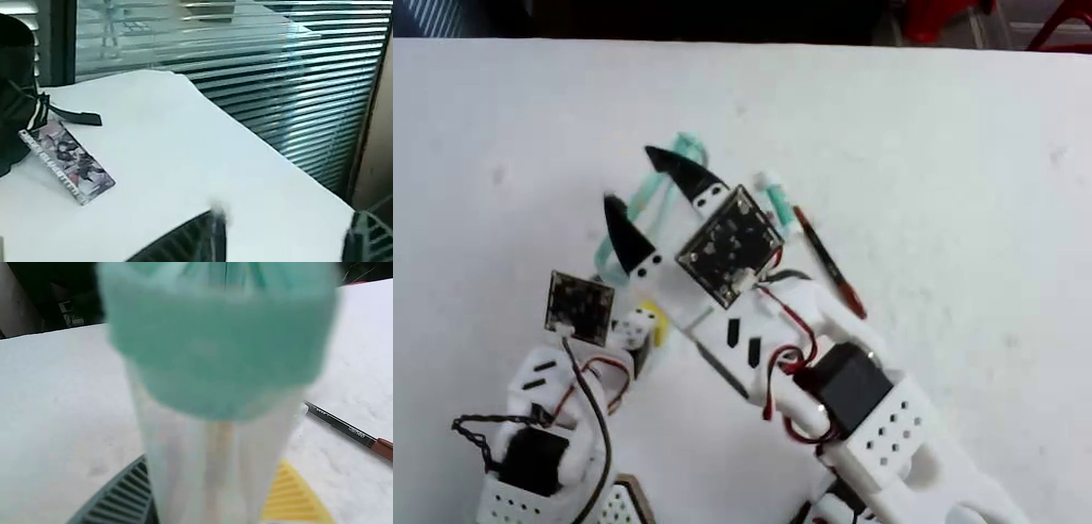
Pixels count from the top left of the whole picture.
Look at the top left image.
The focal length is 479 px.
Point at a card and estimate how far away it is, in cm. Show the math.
Location: (66, 164)
Edges: (41, 127), (98, 195)
Apparent size = √((98 - 41)² + (195 - 127)²) = 89 px
Physical size ≈ 9.4 cm
Depth = focal length × physical size / apparent size = 479 × 9.4 / 89 = 50.6 cm
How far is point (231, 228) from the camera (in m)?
0.506
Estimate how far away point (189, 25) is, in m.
0.822
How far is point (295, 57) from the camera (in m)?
1.046
